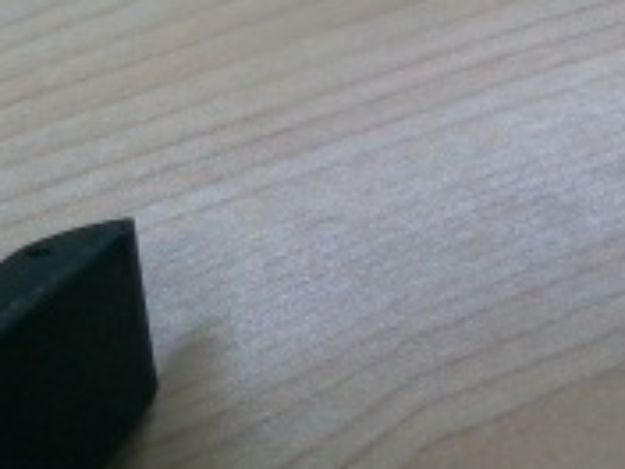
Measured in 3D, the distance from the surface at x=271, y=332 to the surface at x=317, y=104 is 0.039 metres.
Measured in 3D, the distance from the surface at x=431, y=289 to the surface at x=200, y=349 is 0.033 metres.
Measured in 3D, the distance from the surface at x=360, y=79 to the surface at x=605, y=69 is 0.041 metres.
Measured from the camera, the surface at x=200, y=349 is 0.112 metres away.
